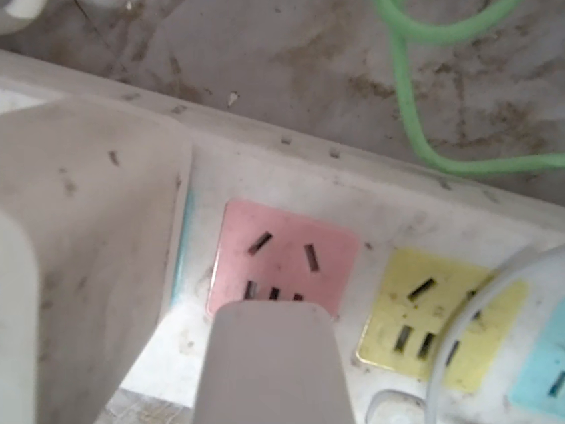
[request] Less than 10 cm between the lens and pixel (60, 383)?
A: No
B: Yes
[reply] B
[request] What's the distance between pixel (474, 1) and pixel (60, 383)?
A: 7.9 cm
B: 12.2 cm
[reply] B
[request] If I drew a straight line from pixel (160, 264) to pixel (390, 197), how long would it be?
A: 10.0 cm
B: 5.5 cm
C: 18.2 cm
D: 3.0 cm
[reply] B
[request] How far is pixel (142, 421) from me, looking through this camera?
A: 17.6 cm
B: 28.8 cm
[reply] A
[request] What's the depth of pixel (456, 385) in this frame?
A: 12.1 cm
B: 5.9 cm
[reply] A
